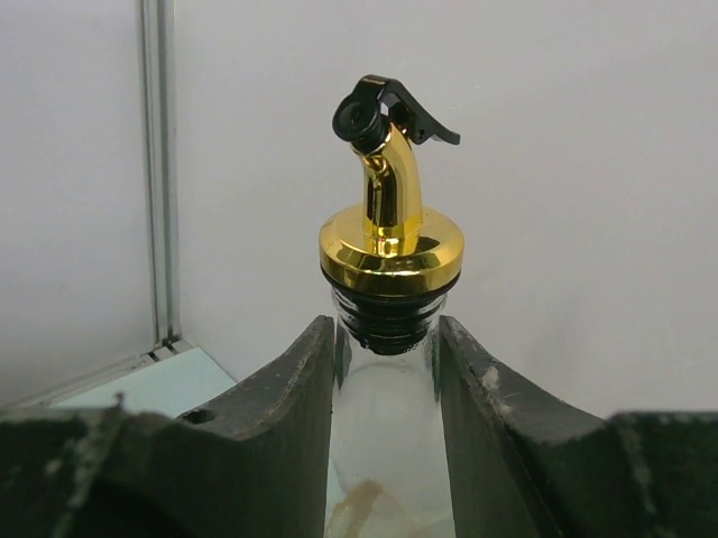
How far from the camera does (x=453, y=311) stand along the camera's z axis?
0.407 metres

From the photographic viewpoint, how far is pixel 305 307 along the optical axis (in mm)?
548

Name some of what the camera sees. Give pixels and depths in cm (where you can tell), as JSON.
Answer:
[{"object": "glass bottle", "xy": [387, 448]}, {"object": "gold pourer", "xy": [390, 247], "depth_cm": 10.4}]

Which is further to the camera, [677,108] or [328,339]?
[677,108]

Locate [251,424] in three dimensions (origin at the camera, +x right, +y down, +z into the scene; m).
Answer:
(-0.015, 0.023, 0.071)

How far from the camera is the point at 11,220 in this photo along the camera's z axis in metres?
0.578

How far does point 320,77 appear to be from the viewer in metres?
0.438

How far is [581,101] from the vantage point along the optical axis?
29.4 cm

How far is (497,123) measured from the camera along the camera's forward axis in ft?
1.101

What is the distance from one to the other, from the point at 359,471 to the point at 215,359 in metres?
0.643

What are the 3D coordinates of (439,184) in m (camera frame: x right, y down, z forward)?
(0.064, -0.068, 0.383)

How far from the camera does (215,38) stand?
0.524 metres

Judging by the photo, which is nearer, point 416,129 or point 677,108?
point 416,129

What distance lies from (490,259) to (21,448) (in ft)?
1.175

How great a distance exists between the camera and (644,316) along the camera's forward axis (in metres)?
0.302

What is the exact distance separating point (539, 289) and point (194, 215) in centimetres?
47.6

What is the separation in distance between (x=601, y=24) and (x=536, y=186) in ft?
0.343
